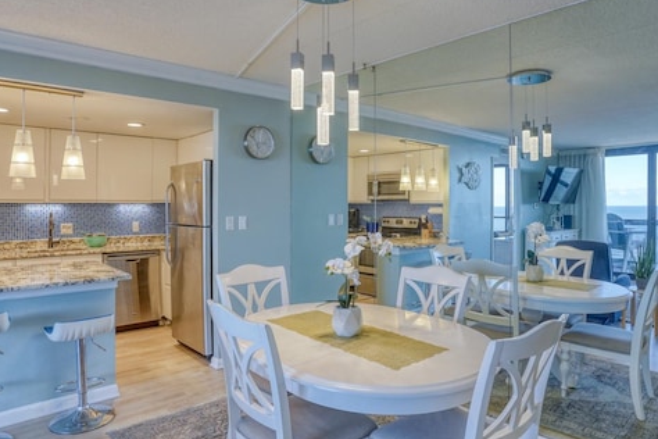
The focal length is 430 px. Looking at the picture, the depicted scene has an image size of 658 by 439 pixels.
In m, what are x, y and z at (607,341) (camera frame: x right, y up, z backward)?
(1.64, -0.71, -2.53)

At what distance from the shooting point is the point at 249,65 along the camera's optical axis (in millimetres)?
3213

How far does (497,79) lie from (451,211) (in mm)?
1481

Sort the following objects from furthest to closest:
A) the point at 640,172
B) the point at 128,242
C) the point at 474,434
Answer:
1. the point at 128,242
2. the point at 640,172
3. the point at 474,434

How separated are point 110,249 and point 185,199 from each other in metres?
1.29

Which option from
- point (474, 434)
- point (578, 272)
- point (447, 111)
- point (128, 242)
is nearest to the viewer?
point (474, 434)

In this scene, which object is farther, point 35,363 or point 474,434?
point 35,363

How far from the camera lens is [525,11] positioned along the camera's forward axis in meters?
2.32

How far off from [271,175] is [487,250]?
1927 mm

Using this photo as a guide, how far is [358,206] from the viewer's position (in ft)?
22.2

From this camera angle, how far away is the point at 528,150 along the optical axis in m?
2.81

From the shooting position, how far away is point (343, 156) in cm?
434

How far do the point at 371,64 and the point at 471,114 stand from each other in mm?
1037

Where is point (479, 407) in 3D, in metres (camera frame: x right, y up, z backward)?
(0.45, -0.56, -1.30)

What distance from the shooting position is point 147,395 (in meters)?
3.09

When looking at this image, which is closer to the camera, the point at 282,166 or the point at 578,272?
the point at 578,272

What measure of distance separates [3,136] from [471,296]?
4539 millimetres

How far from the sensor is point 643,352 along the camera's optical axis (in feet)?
8.10

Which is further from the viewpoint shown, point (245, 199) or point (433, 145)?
point (433, 145)

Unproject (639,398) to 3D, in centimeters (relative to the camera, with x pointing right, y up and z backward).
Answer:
(179, -103, -250)

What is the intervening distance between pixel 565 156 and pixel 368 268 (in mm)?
2510

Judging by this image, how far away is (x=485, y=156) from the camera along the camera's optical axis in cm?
348

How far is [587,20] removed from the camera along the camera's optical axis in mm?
2385
